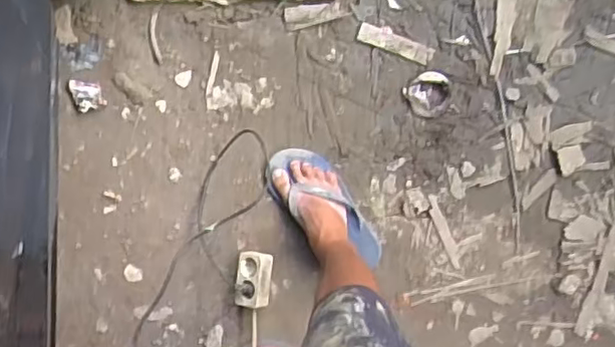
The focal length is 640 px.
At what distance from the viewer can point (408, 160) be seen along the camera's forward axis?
1281mm

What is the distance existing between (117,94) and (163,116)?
0.313 ft

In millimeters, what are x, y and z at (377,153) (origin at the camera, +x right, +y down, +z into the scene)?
(138, -38, 1274)

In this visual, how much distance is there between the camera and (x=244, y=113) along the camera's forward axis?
4.059 ft

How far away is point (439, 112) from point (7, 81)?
2.737 feet

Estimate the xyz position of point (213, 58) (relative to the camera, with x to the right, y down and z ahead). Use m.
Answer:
(-0.182, -0.219, 1.230)

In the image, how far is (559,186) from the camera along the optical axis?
1316mm

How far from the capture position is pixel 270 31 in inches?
48.75

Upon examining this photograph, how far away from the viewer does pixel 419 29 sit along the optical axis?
4.115 feet

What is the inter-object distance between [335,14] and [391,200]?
377mm

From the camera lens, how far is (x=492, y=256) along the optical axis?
4.328ft

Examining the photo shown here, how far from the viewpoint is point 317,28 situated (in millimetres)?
1244

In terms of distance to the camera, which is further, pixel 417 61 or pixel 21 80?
pixel 417 61

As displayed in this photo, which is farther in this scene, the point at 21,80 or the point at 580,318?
the point at 580,318

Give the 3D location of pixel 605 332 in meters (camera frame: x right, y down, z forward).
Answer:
(0.618, 0.331, 1.335)

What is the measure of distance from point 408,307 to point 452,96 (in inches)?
16.95

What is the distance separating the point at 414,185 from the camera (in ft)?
4.231

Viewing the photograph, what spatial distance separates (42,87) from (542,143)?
95.1 cm

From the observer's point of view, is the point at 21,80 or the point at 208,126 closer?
the point at 21,80

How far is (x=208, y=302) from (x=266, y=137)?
13.77 inches

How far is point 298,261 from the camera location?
1.248 metres
